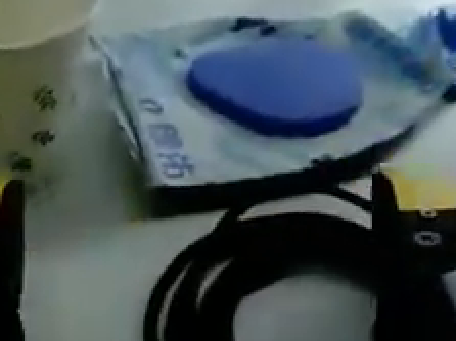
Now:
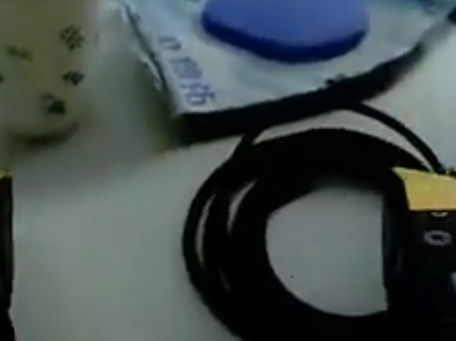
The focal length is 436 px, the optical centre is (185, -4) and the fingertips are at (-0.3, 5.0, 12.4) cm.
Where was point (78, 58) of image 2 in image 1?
[50, 118]
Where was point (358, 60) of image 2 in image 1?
[347, 139]
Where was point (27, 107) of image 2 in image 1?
out of view
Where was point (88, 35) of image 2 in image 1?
[63, 96]
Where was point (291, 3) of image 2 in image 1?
[282, 70]
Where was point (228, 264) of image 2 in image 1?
out of view
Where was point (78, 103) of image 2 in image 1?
[47, 161]
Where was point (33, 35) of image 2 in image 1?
[1, 93]
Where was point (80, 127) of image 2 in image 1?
[49, 186]
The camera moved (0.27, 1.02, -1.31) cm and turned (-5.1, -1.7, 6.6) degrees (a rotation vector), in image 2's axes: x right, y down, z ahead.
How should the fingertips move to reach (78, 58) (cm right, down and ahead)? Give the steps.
Match in image 1: (50, 118)
Lens distortion: too large to triangulate
Estimated depth ≈ 15.1 cm
Right of the camera = (x - centre x) × depth / focal length = (78 - 185) × 15.1 / 436 = -3.7 cm
Down from the camera = (y - centre y) × depth / focal length = (58 - (-4)) × 15.1 / 436 = 2.1 cm
From the fingertips = (right, down, depth) - fingertips = (-3.7, 2.1, 15.1) - (-0.3, 5.0, 12.4) = (-3.4, -2.9, 2.7) cm
Would closing now pinch that exact spot? no
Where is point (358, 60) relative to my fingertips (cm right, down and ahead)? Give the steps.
Match in image 1: (347, 139)
Lens distortion: too large to triangulate
Estimated depth ≈ 21.4 cm
Right of the camera ≈ 9.1 cm
Down from the camera ≈ 3.4 cm
From the fingertips = (right, down, depth) - fingertips = (9.1, 3.4, 21.4) - (-0.3, 5.0, 12.4) = (9.4, -1.6, 9.0) cm
Would closing now pinch that exact spot? no
